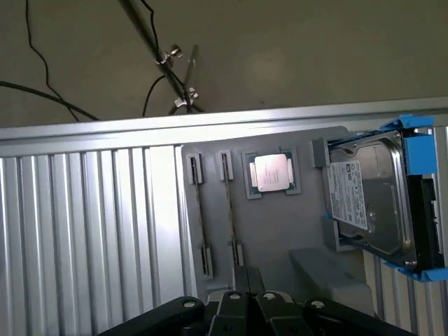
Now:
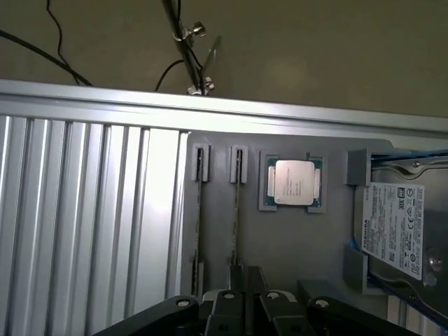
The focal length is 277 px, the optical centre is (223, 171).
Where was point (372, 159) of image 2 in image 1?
[328, 144]
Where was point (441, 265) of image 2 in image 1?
[375, 215]
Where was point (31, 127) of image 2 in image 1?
[52, 162]
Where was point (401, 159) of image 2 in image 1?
[347, 142]
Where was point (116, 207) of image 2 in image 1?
[132, 216]
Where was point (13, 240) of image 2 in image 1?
[53, 256]
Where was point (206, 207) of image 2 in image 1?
[205, 204]
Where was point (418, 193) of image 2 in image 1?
[357, 166]
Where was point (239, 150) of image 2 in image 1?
[223, 154]
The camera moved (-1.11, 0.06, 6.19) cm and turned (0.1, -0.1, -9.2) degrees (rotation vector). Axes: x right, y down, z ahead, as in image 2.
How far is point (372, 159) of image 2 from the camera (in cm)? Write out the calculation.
Same point in image 1: (328, 144)
Lens distortion: small
With the camera's turn undone = (328, 144) rotated by (-0.1, 0.1, 9.2) degrees = (331, 162)
Disparity in x = 331 - 372 = -41 px
Pixels from centre = 331 - 223 = 108 px
Depth = (focal length * move right - pixels from centre * move ahead) / disparity = (277 * (-1.11) - 108 * 6.19) / (-41) = (-307.47 - 668.52) / (-41) = -975.99 / (-41) = 23.8 cm
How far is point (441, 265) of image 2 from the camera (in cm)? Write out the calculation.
Same point in image 1: (375, 215)
Lens distortion: small
With the camera's turn undone = (375, 215) rotated by (-0.1, 0.1, 9.2) degrees = (367, 239)
Disparity in x = 367 - 441 = -74 px
Pixels from centre = 367 - 223 = 144 px
Depth = (focal length * move right - pixels from centre * move ahead) / disparity = (277 * (-1.11) - 144 * 6.19) / (-74) = (-307.47 - 891.36) / (-74) = -1198.83 / (-74) = 16.2 cm
